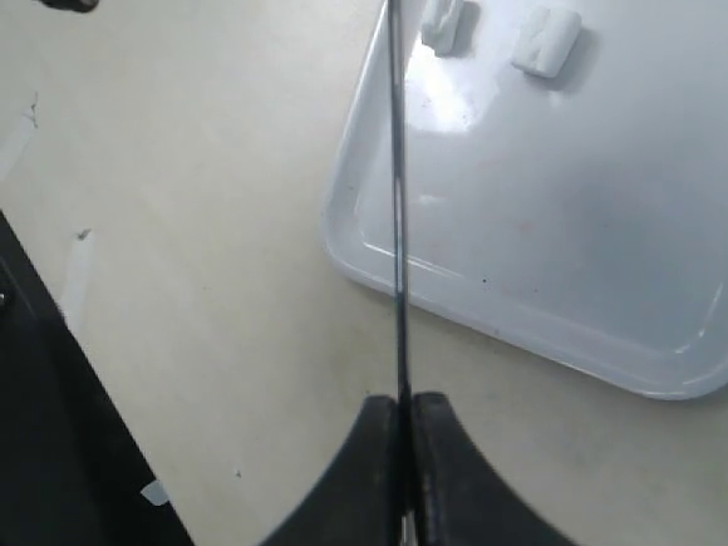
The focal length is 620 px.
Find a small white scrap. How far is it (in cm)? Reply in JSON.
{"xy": [547, 37], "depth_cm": 25.9}
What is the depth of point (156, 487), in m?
0.368
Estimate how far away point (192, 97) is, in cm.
36.9
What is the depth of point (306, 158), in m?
0.329
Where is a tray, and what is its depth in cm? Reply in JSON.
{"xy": [606, 212], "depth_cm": 25.8}
